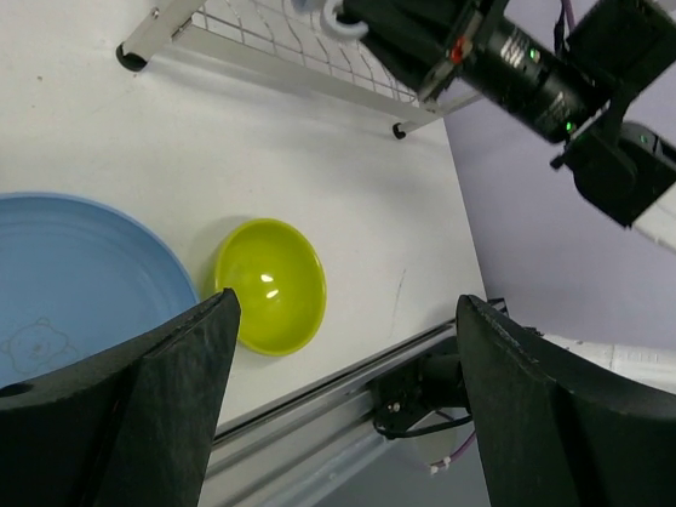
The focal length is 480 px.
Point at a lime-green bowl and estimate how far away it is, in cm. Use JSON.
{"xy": [267, 261], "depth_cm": 42.7}
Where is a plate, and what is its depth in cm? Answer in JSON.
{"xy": [76, 279], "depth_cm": 32.2}
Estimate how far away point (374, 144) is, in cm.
63.4
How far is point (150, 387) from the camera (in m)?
0.092
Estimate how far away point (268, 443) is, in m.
0.414
